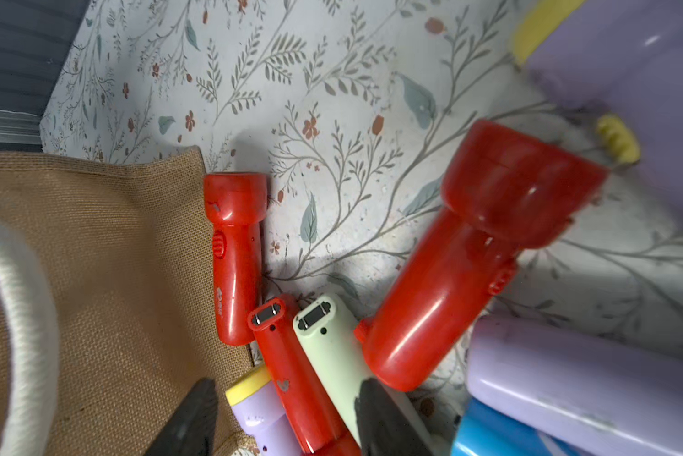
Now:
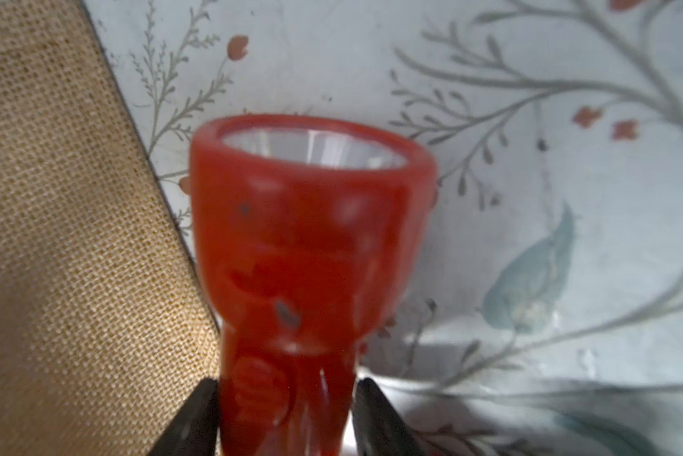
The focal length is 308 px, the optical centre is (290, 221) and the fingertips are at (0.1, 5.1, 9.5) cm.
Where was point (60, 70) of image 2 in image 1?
[191, 174]
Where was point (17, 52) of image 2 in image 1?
[180, 169]
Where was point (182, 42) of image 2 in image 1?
[219, 152]
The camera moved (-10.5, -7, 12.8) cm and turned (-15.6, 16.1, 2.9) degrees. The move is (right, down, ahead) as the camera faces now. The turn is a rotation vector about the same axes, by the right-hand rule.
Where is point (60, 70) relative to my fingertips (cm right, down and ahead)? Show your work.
Match in image 1: (191, 174)
Lens distortion: small
Without the rotation = (191, 174) rotated by (15.6, -16.1, -2.9) degrees = (62, 75)
Disparity in y = 75 - 70 = 5 px, too small to triangulate
Estimated depth ≈ 10.0 cm
Right of the camera ≈ -7.5 cm
Down from the camera ≈ -4.5 cm
Offset = (right, down, depth) - fingertips = (-7.5, -4.5, 10.0) - (0.1, 5.1, 9.5) = (-7.6, -9.6, 0.5) cm
Would the fingertips close on that exact spot? no
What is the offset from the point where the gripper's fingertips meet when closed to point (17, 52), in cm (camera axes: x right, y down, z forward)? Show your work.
Match in image 1: (180, 169)
Lens distortion: small, but non-square pixels can throw off triangulation
Estimated depth ≈ 9.5 cm
Right of the camera ≈ -8.4 cm
Down from the camera ≈ -4.9 cm
Offset = (right, down, depth) - fingertips = (-8.4, -4.9, 9.5) - (0.1, 5.1, 9.5) = (-8.5, -10.0, 0.0) cm
Would the fingertips close on that exact spot? no
